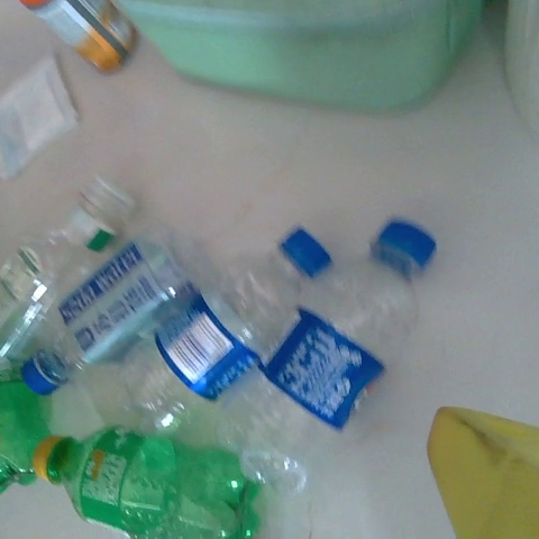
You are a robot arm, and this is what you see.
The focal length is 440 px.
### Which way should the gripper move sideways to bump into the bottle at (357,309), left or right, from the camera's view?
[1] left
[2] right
[2] right

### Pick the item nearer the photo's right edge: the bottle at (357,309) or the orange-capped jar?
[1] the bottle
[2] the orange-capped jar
[1] the bottle

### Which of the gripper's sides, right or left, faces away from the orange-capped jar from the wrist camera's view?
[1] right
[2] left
[1] right

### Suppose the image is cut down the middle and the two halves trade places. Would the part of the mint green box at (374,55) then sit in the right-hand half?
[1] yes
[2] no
[2] no

